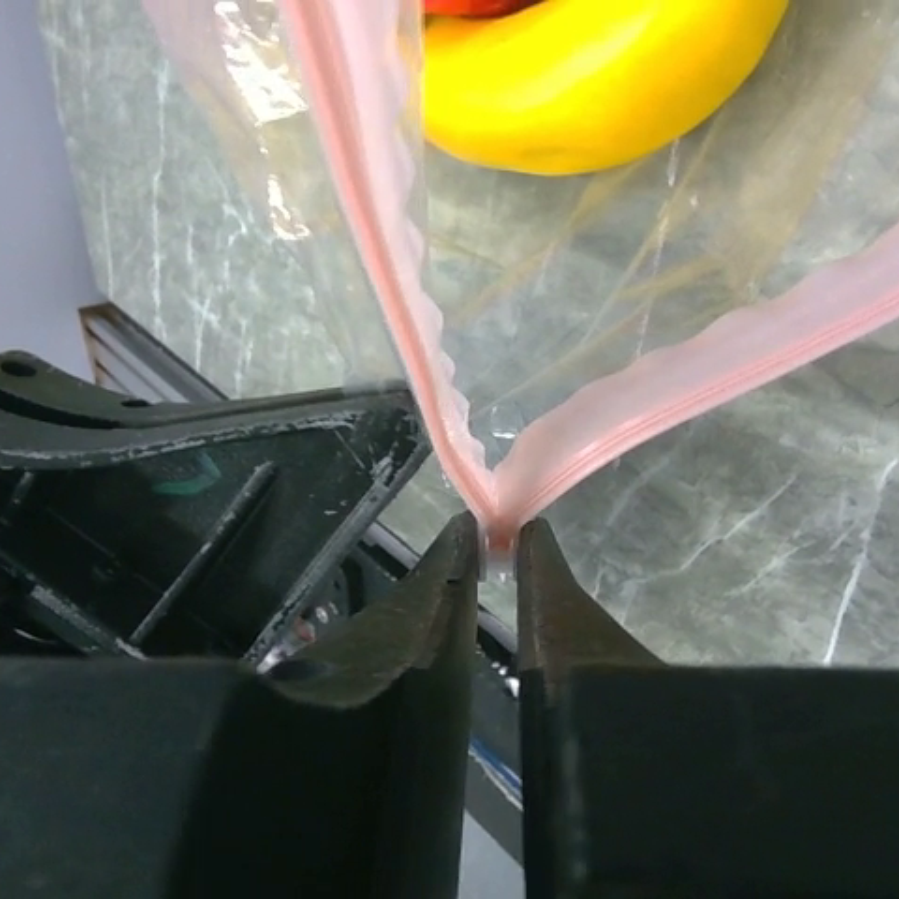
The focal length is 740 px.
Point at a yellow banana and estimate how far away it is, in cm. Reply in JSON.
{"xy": [562, 85], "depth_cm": 14.8}
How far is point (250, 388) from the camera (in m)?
0.428
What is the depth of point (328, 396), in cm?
15.9
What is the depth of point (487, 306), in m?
0.260
